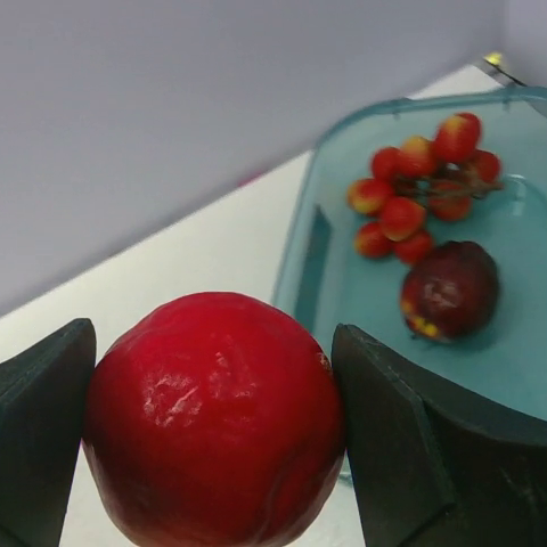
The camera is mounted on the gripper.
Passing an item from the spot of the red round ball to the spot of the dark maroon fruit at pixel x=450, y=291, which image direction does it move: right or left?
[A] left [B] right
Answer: [B]
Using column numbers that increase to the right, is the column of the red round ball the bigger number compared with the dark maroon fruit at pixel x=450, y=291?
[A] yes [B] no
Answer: [B]
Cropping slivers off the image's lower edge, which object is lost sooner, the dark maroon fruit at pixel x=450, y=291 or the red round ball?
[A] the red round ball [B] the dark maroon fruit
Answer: [A]
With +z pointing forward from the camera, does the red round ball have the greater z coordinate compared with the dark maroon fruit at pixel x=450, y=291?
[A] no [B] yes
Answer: [A]
